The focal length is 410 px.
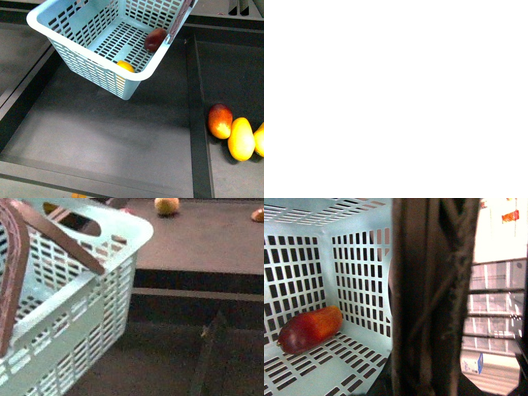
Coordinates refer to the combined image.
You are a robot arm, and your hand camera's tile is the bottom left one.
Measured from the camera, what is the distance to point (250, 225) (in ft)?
4.377

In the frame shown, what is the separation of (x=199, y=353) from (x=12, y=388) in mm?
419

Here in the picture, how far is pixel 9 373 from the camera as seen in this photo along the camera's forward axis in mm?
392

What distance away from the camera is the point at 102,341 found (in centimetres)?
52.6

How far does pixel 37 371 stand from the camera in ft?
1.413

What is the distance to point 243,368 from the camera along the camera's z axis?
700mm

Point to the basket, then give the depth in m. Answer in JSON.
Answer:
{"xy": [69, 313], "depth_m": 0.440}

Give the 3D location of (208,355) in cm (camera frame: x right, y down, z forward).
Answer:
(13.0, 9.9, 68.3)

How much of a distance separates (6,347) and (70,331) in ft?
0.328

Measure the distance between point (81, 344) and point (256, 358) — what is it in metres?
0.373

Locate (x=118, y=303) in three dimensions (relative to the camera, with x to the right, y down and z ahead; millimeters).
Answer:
(-15, 9, 512)

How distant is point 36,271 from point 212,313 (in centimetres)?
35.1

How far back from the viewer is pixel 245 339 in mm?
773

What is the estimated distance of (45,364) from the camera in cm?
43.8

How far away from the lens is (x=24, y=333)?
0.381m
